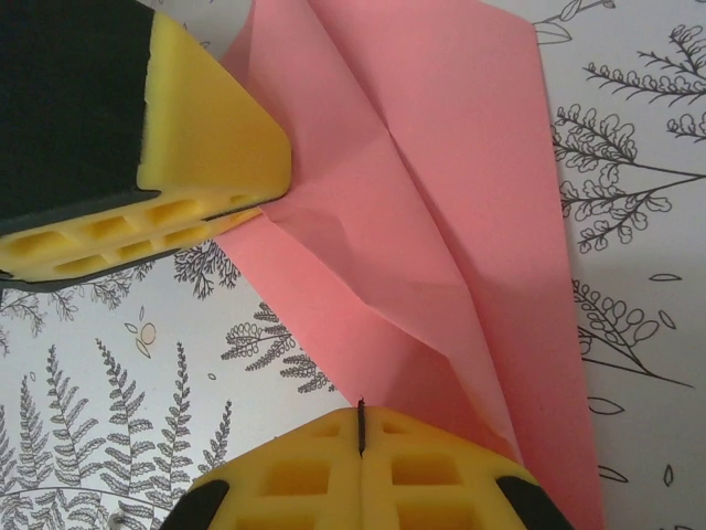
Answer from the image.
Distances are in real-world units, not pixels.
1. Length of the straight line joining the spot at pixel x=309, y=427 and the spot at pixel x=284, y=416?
I'd say 37 mm.
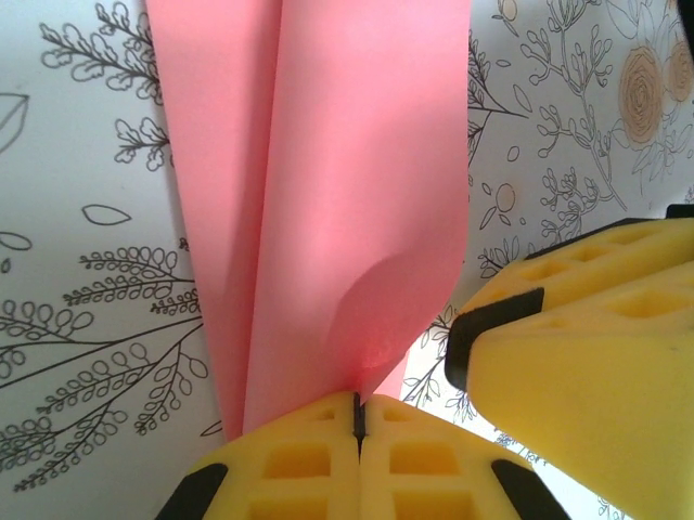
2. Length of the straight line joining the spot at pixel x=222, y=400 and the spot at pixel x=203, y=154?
I'd say 48 mm.
